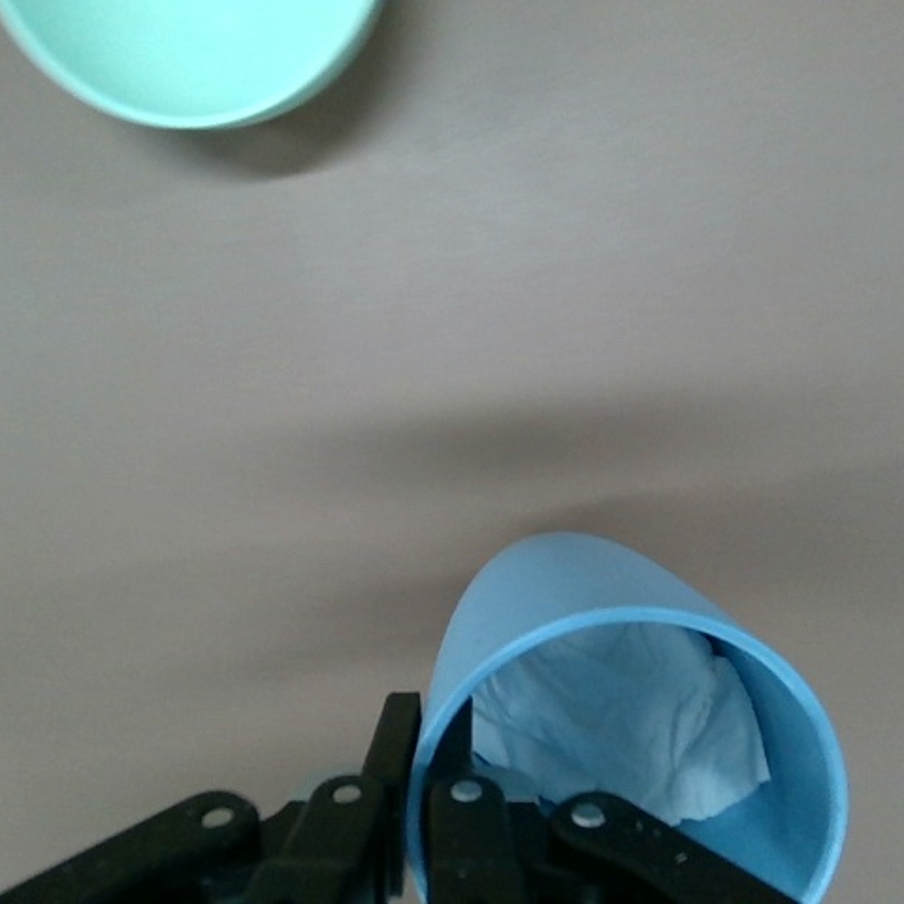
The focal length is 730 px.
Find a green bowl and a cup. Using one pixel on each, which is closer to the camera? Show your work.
Green bowl: pixel (183, 57), depth ≈ 26.9 cm
Cup: pixel (569, 588), depth ≈ 17.3 cm
Depths: 17.3 < 26.9
Closer: cup
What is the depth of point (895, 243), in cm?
28.7
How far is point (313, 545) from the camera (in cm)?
32.1
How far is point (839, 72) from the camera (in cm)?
27.5
